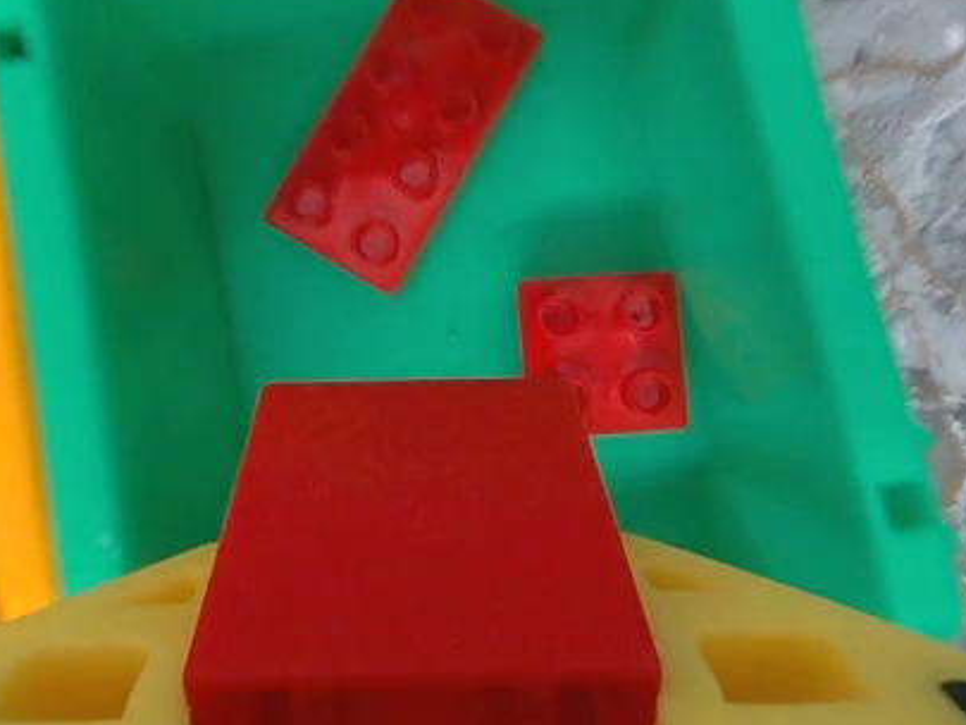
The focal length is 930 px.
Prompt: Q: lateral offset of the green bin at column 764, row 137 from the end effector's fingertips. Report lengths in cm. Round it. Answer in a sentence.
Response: The side-to-side move that centers the gripper on the green bin at column 764, row 137 is 5cm to the right.

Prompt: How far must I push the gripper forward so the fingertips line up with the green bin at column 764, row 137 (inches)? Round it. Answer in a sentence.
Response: In the gripper's forward direction, the gap from the tips to the green bin at column 764, row 137 measures 2in.

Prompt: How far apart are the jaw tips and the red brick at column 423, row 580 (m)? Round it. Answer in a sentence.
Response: From the end effector fingertips to the red brick at column 423, row 580 it is 0.03m.

